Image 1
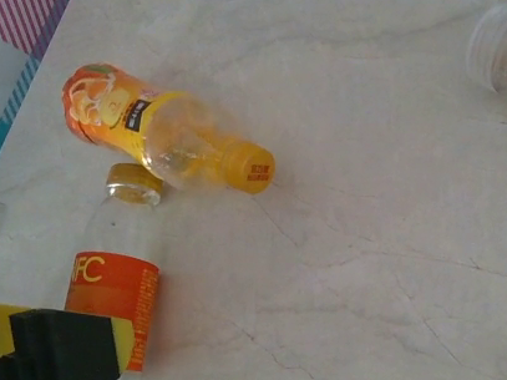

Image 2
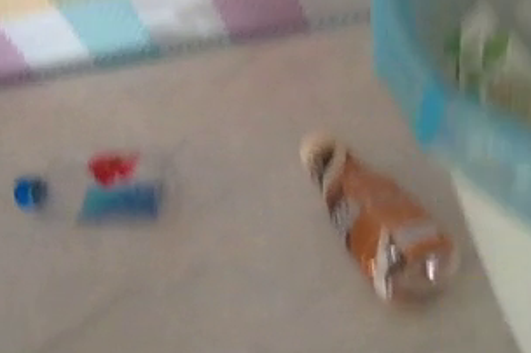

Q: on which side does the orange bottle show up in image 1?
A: left
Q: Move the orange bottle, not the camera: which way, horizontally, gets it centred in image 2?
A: left
